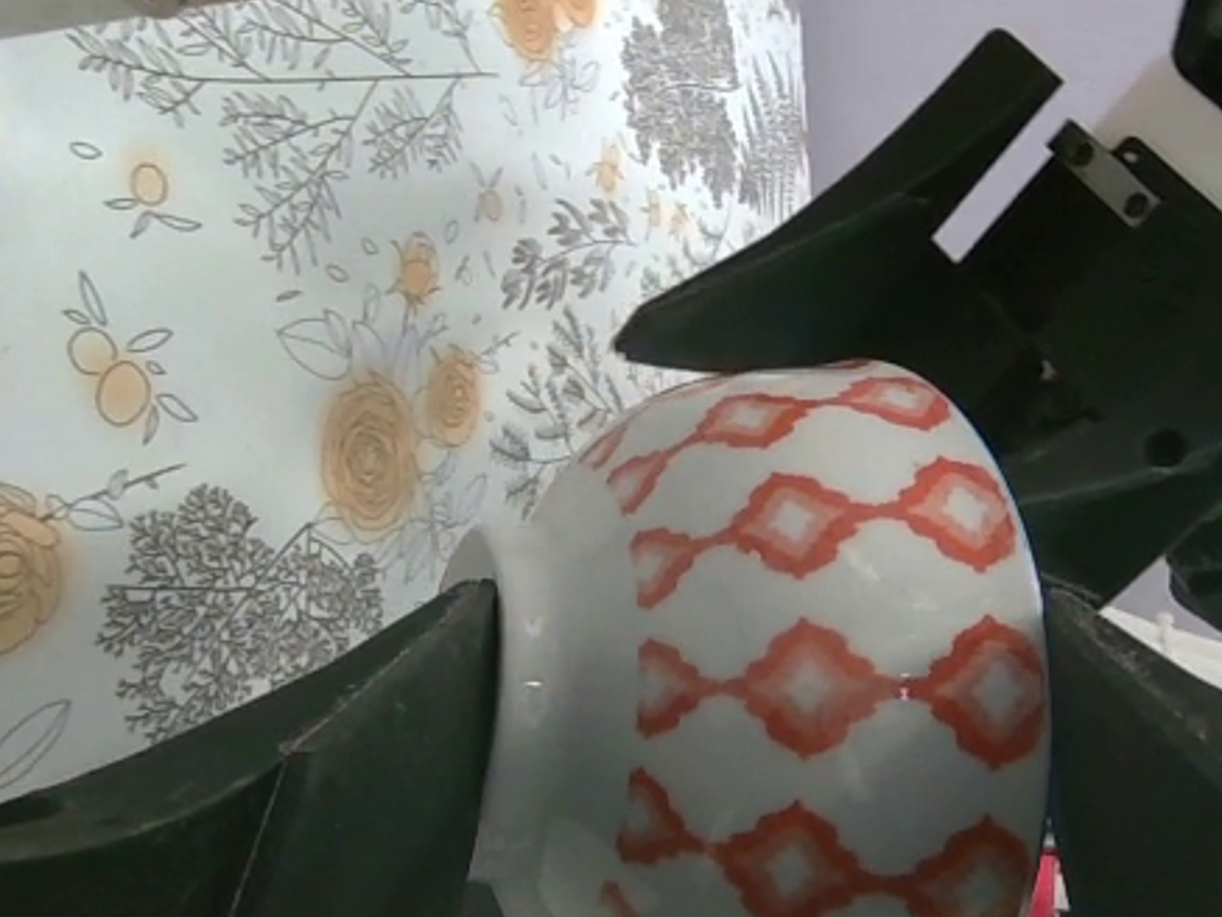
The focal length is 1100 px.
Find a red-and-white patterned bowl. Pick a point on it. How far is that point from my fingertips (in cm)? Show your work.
Where the fingertips would meet: pixel (762, 615), depth ≈ 14.9 cm
Red-and-white patterned bowl: pixel (759, 848), depth ≈ 12.5 cm
Forward = object depth - fingertip depth = 12.5 - 14.9 = -2.4 cm
Right of the fingertips ≈ 0.0 cm
Down from the fingertips ≈ 2.4 cm
Distance = √(forward² + right² + down²) = √((-2.4)² + 0.0² + 2.4²) = 3.4 cm
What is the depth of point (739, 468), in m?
0.14
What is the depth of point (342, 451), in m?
0.27
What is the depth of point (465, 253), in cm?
32.5
